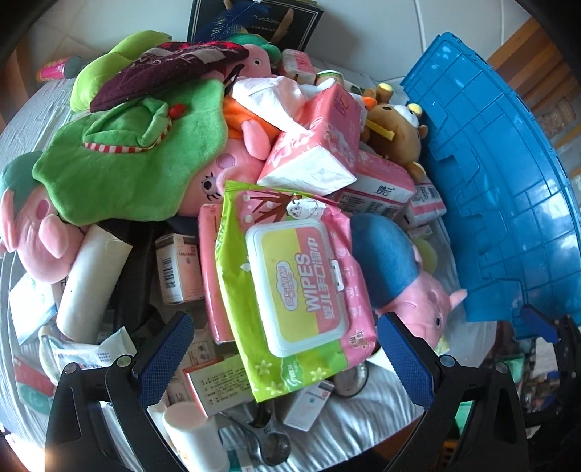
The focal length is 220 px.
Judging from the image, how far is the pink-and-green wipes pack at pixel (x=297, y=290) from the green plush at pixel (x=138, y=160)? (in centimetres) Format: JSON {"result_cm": 17.7}
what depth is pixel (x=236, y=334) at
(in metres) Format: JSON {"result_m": 0.141}
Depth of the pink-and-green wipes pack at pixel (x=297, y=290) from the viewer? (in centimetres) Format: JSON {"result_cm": 15.1}
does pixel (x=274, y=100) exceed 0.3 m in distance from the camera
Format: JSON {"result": false}
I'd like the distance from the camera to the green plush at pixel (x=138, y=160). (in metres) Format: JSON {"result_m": 0.158}
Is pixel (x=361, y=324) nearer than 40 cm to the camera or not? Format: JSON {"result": true}
